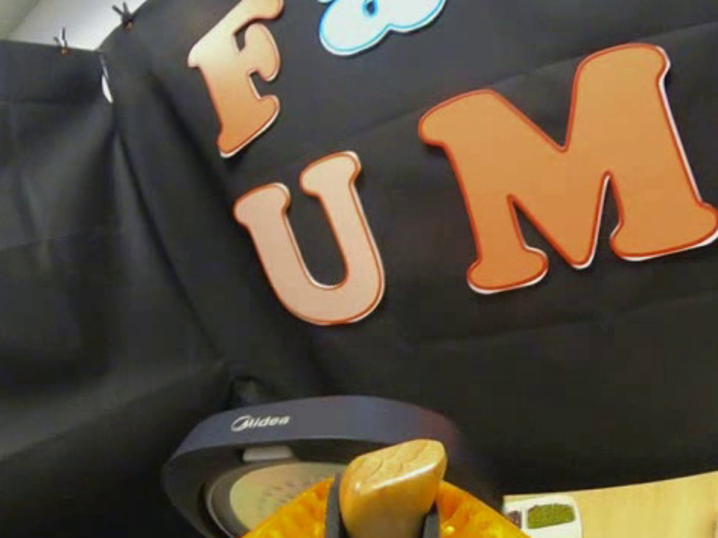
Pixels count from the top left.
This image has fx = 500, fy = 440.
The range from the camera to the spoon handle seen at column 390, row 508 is 4.3 inches.
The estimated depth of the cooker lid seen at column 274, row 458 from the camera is 9.9 inches.
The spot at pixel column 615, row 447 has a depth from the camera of 24.9 inches.
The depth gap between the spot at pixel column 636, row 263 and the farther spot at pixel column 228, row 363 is 17.8 inches.
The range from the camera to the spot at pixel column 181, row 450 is 10.7 inches.
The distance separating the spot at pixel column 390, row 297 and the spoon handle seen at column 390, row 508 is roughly 25.7 inches.
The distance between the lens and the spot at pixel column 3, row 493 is 21.7 inches.
